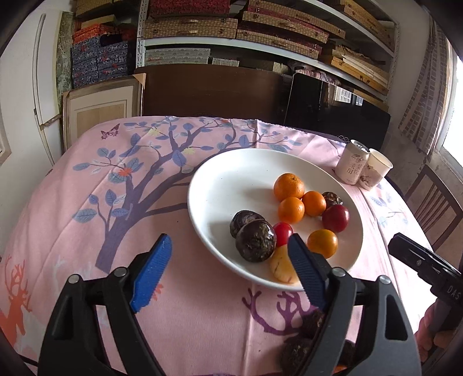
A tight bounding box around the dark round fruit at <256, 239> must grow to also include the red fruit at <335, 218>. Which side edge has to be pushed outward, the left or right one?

right

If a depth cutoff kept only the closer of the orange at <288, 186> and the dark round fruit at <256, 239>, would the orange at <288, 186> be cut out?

yes

